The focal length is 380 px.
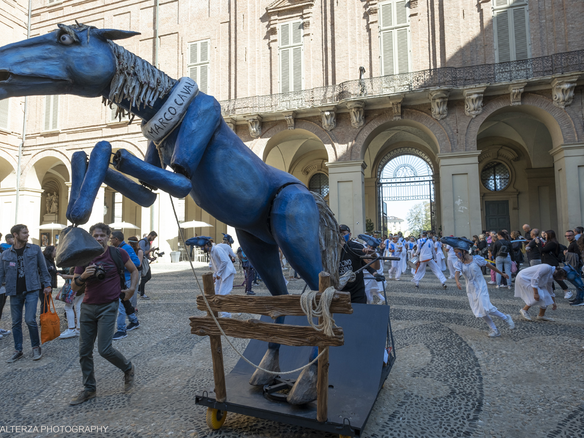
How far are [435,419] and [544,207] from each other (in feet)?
71.8

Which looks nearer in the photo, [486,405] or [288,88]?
[486,405]

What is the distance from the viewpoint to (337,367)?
3.17 meters

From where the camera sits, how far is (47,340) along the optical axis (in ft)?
15.9

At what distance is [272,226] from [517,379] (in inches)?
122

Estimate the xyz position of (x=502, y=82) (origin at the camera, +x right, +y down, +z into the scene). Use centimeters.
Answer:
(839, -542, 1521)

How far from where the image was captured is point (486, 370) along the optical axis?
415 centimetres

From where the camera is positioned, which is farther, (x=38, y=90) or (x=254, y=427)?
(x=254, y=427)

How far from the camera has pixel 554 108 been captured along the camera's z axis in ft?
49.5

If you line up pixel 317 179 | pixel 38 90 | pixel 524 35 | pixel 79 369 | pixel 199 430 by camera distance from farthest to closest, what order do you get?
pixel 317 179 > pixel 524 35 > pixel 79 369 > pixel 199 430 > pixel 38 90

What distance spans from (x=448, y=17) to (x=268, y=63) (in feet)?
27.8

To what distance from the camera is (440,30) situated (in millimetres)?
16962

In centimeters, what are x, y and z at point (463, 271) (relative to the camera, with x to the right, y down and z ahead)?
(278, 86, 620)

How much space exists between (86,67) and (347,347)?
9.34 ft

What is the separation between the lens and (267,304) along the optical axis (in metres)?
2.52

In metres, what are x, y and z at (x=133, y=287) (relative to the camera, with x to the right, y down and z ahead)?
(-1.98, 0.85, 4.67)

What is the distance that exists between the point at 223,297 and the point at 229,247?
229 inches

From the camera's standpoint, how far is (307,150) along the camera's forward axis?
2452cm

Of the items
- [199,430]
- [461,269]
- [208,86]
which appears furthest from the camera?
[208,86]

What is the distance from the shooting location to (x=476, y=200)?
1566cm

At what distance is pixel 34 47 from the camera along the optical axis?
2021 mm

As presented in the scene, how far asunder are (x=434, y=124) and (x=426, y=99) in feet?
3.75

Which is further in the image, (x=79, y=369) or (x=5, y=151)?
(x=5, y=151)
